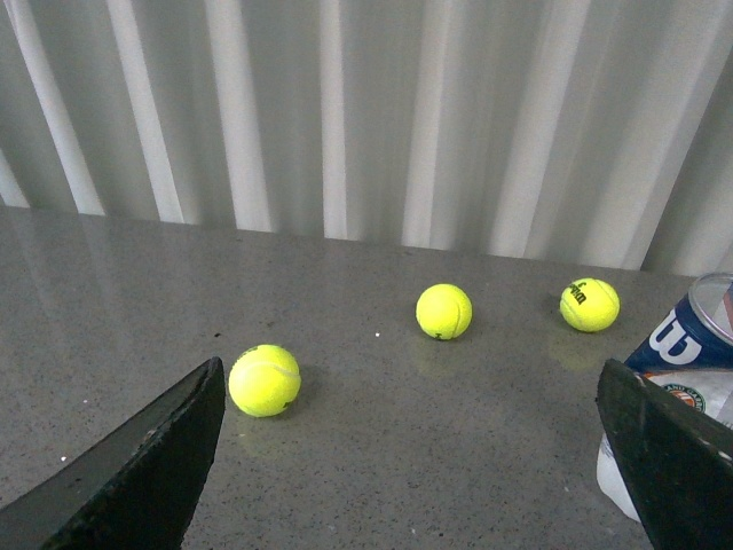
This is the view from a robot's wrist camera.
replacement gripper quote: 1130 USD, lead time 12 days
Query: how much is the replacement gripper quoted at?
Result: 1130 USD
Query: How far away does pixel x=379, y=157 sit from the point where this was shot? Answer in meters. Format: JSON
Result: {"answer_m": 0.698}
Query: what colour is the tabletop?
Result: dark grey
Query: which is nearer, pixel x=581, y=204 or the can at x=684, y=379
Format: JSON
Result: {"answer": "can at x=684, y=379"}
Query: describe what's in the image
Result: Three tennis balls and a blue and white can sit on a dark speckled surface in front of a pale curtain, with two black gripper fingers at the bottom edges.
